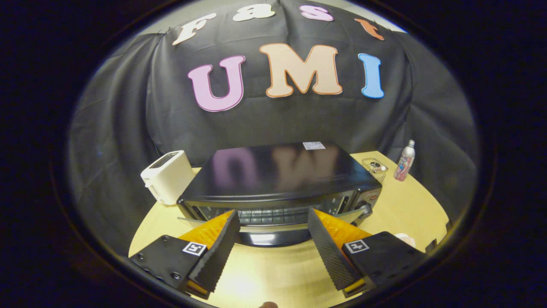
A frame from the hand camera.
the toaster oven at pixel (277, 179) z-depth:
20.9 centimeters
the spot at (208, 98) depth from viewpoint:
54.8 centimeters
distance between the white toaster at pixel (167, 176) and the toaster oven at pixel (277, 179):
38.7 centimeters
viewer distance to the spot at (219, 240):
8.0 centimeters
distance camera to the white toaster at pixel (167, 176):
35.2 centimeters
